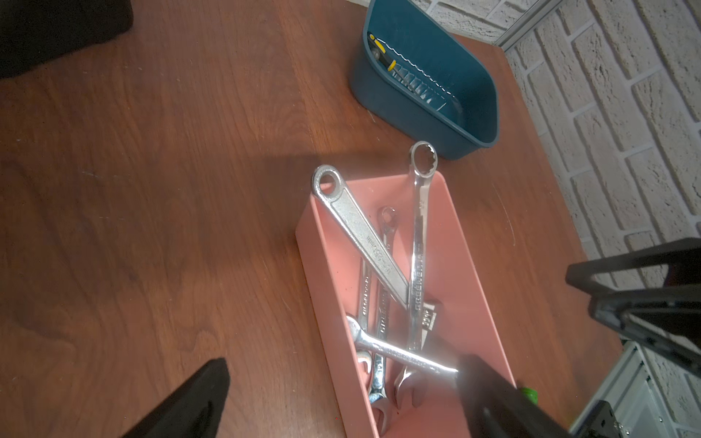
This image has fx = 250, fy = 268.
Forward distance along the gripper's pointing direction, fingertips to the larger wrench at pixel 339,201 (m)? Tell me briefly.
Around 0.121 m to go.

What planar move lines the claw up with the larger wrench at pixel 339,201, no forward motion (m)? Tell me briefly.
Correction is 0.006 m left and 0.012 m up.

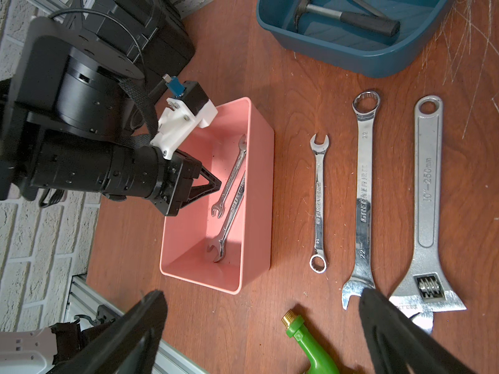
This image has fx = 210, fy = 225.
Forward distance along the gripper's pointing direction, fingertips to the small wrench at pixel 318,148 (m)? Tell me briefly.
Around 0.228 m to go.

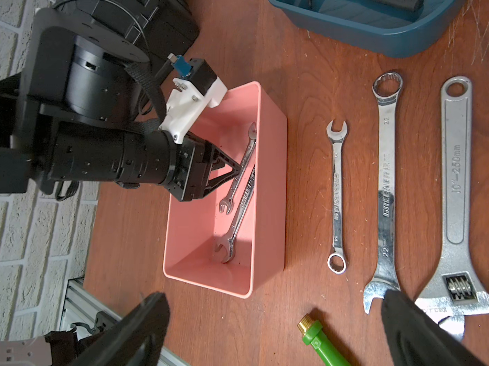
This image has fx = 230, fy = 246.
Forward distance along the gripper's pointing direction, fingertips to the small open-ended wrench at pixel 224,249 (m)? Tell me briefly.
Around 0.223 m to go.

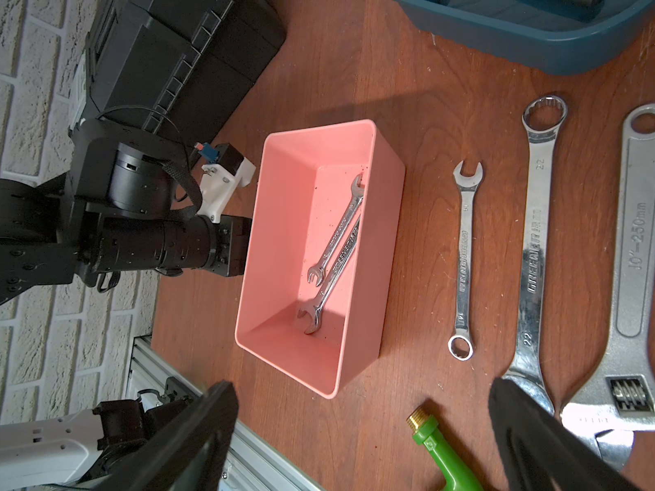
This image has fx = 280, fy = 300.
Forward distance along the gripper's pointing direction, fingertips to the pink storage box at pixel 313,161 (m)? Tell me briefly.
Around 0.311 m to go.

